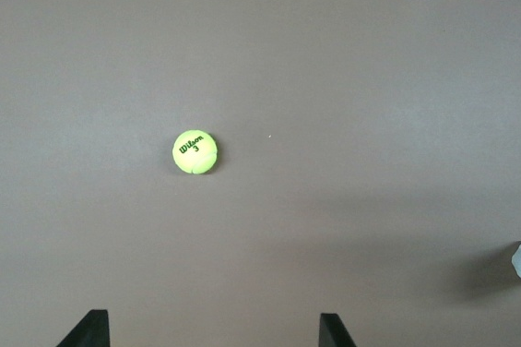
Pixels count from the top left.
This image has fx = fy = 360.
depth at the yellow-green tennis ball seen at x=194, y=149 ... 20.9 inches.
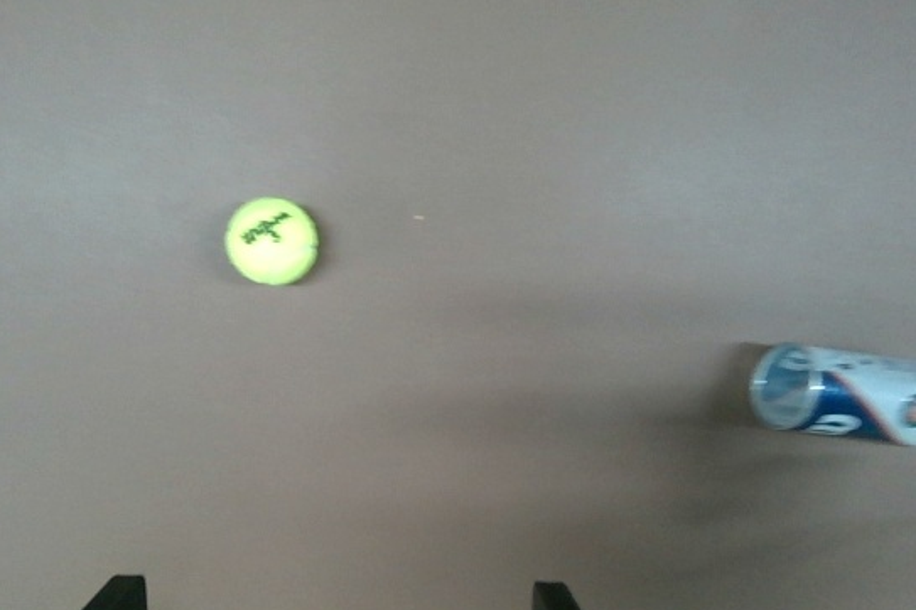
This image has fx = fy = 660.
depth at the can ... 20.7 inches.
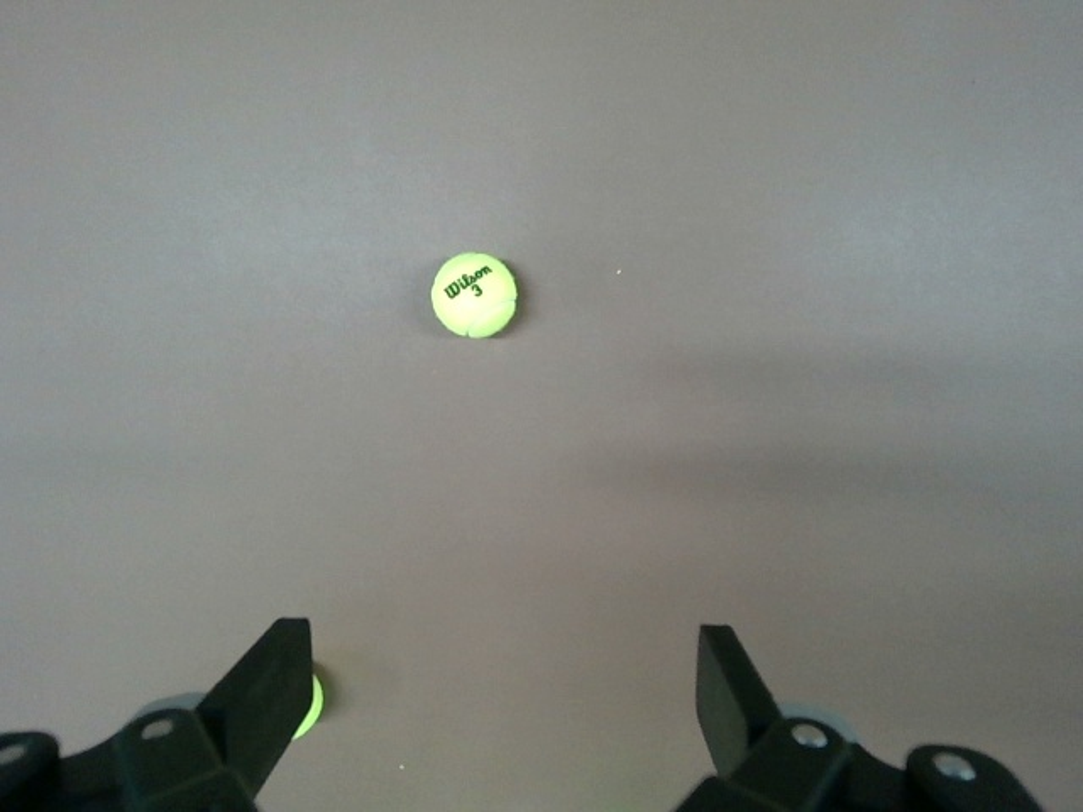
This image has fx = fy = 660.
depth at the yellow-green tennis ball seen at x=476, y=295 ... 20.0 inches.
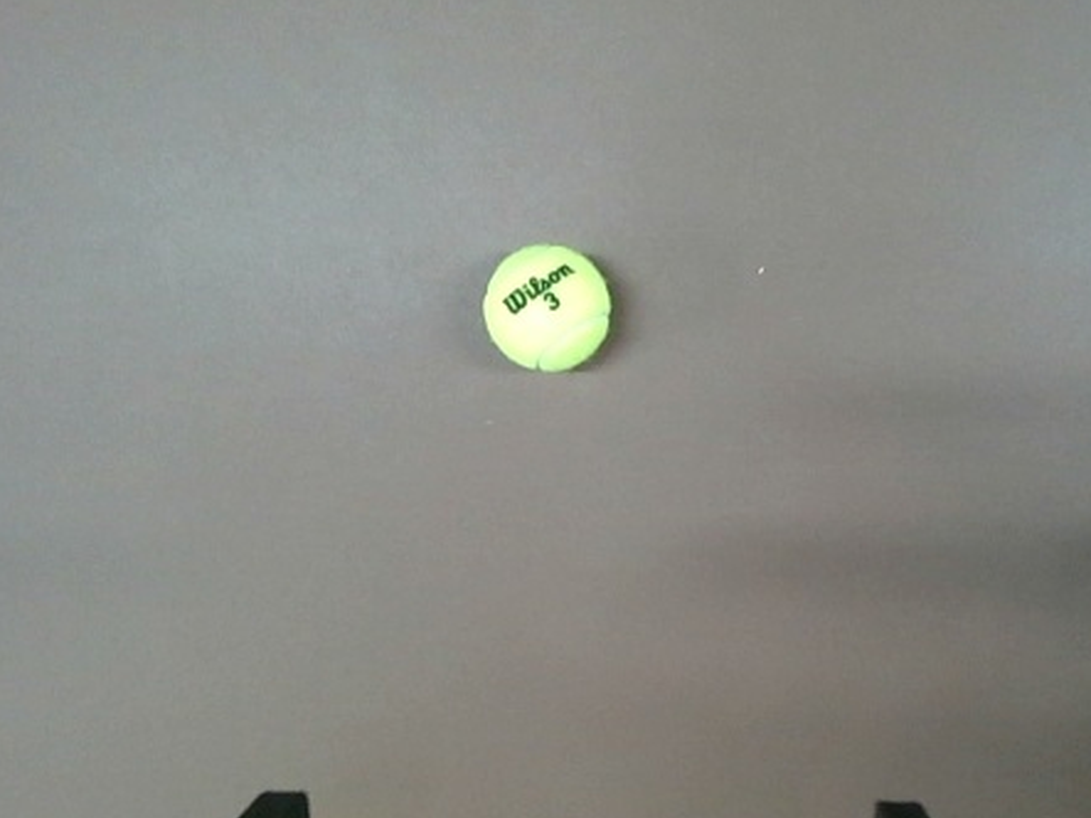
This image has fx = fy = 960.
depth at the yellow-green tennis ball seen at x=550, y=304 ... 19.5 inches.
